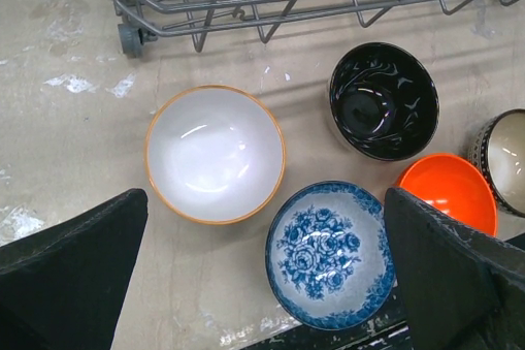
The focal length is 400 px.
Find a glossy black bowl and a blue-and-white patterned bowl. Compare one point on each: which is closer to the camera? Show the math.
Glossy black bowl: pixel (383, 100), depth ≈ 41.6 cm
Blue-and-white patterned bowl: pixel (329, 252), depth ≈ 37.7 cm
Depths: 37.7 < 41.6
Answer: blue-and-white patterned bowl
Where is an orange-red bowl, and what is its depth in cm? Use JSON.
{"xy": [449, 191], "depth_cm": 40.1}
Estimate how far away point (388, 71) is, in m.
0.400
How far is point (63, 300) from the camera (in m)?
0.091
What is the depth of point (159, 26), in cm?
37.7
